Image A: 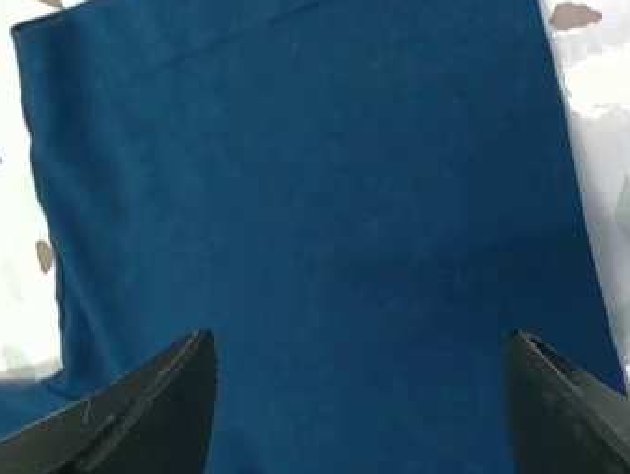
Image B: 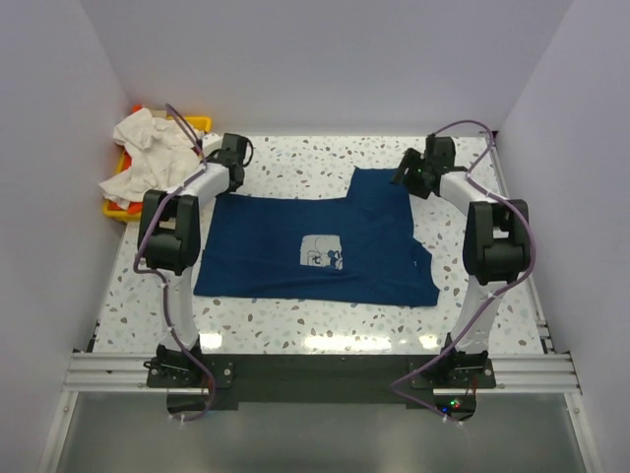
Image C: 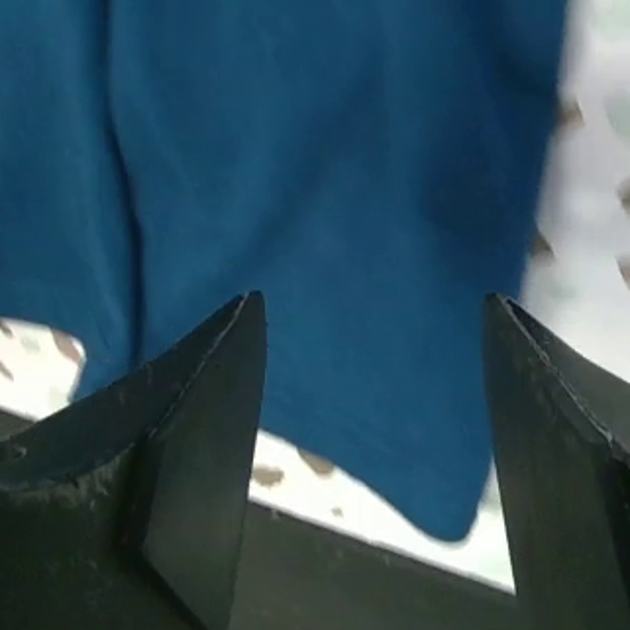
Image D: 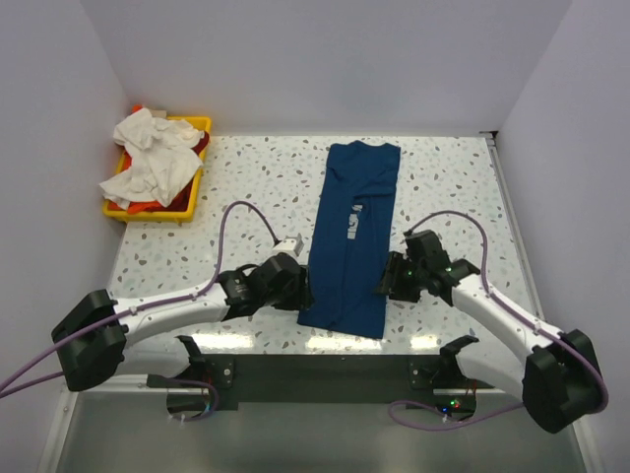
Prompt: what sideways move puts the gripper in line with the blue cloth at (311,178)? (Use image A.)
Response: Left 13 mm.

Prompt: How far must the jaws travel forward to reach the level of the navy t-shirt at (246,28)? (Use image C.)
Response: 67 mm.

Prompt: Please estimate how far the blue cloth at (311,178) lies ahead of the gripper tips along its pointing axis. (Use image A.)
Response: 67 mm.

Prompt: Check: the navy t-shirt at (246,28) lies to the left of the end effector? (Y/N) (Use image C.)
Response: Y.

